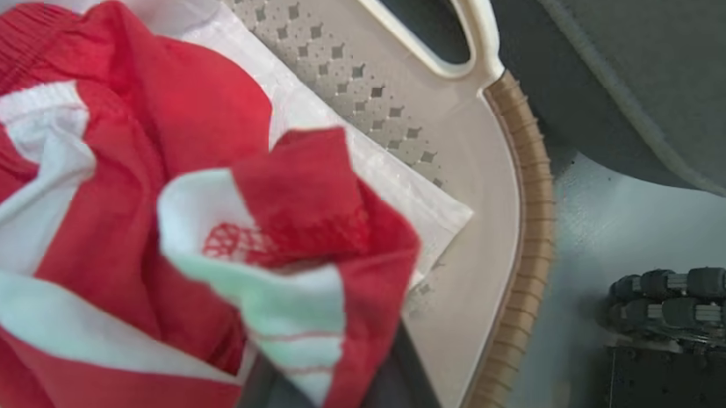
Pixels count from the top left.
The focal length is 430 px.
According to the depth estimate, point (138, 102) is 13.7 centimetres from the camera.
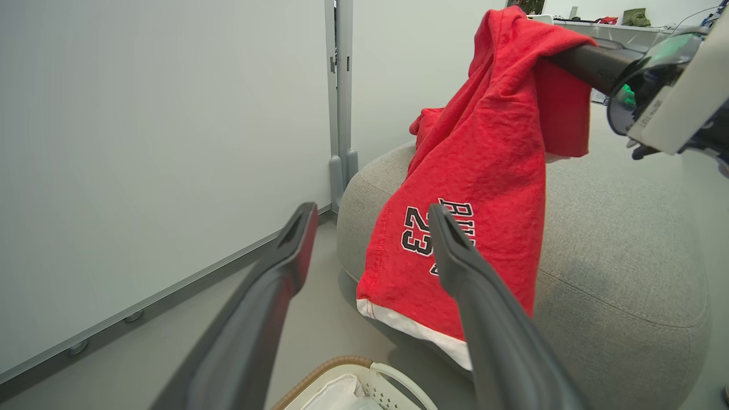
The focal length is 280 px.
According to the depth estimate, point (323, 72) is 67.8 centimetres from the camera.
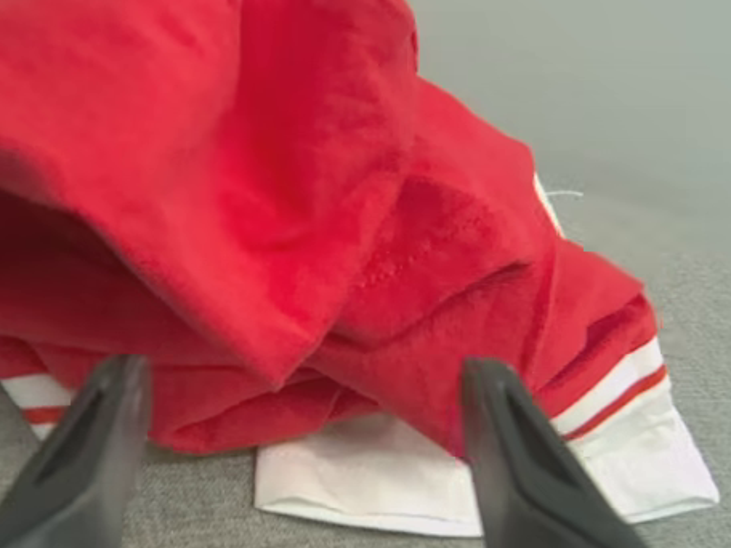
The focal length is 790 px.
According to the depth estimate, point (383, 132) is 14.4 centimetres from the camera.
